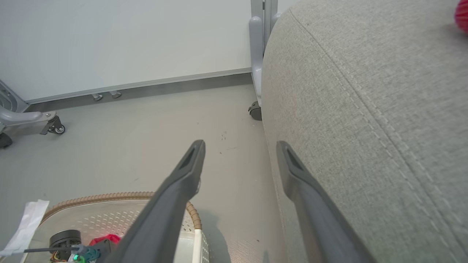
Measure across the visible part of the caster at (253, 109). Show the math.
Actual size ~ 5.9 cm
Opposite edges: (253, 102), (255, 120)
Size in the image = sqrt((255 - 253)**2 + (120 - 102)**2) = 18 px
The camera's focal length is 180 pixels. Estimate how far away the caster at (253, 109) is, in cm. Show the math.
Distance = focal length * actual size / size in the image = 180 * 5.9 / 18 = 59.0 cm
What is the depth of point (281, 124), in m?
0.224
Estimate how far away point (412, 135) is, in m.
0.096
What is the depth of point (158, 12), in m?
0.512
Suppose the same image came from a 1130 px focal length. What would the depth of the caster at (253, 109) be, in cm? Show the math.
Distance = focal length * actual size / size in the image = 1130 * 5.9 / 18 = 370.4 cm
